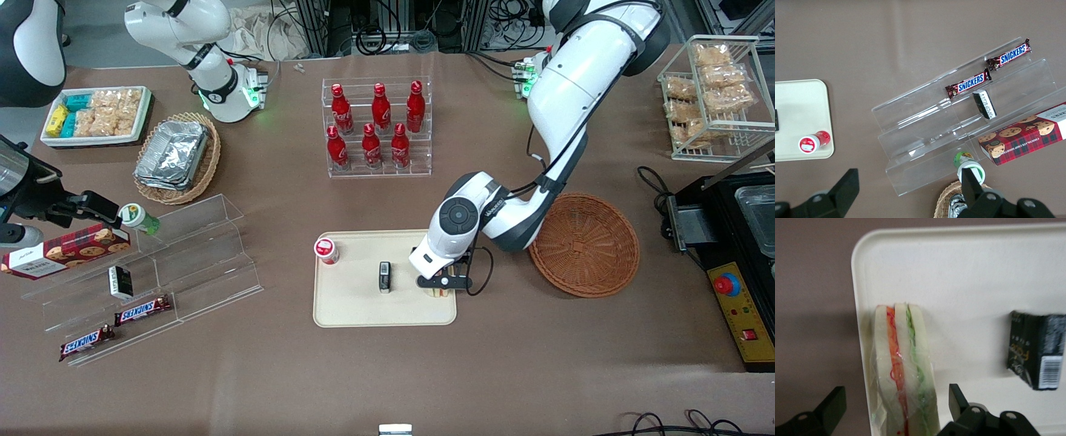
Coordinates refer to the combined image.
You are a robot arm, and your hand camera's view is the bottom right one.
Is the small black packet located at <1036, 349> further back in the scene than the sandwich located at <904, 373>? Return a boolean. True
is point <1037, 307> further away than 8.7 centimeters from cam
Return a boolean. True
